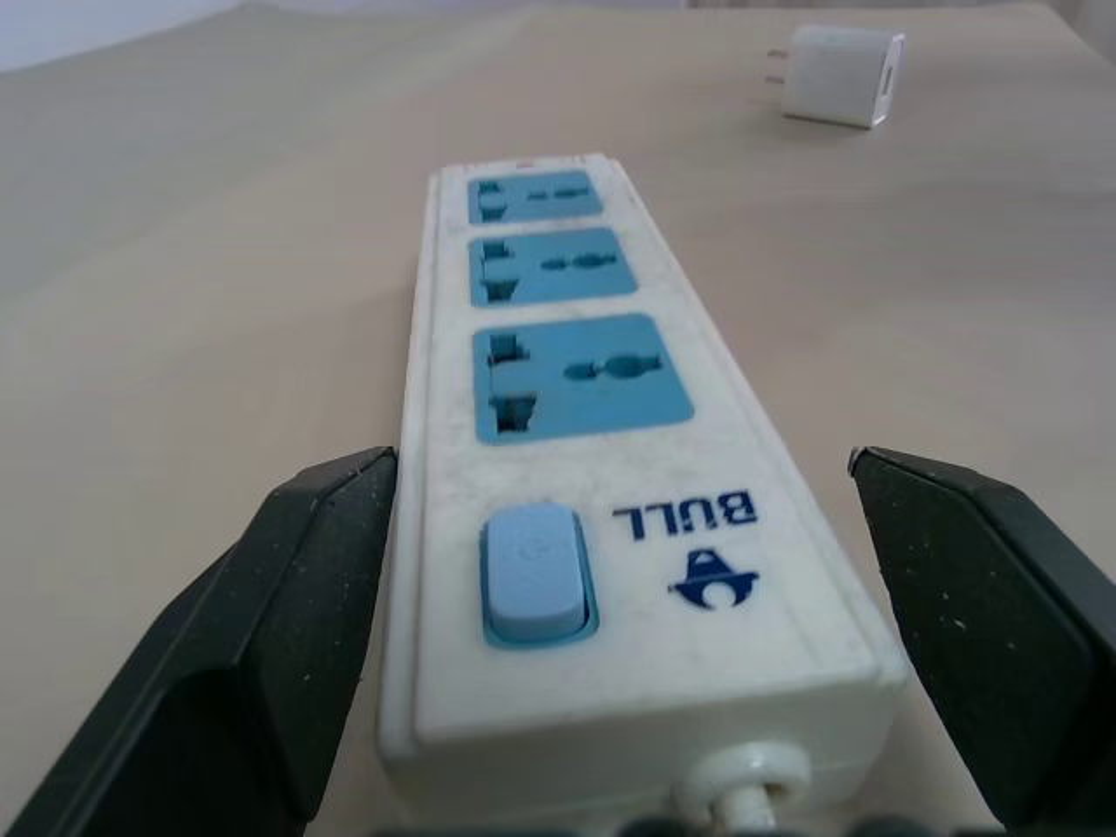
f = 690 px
How far does the blue switch lie from the point of view of this shot? 7.9 centimetres
Before I do anything, I need to know how wide the blue switch is. 1.3 centimetres
Which has the larger depth value, the stiff power strip or the white charger at (843,68)? The white charger
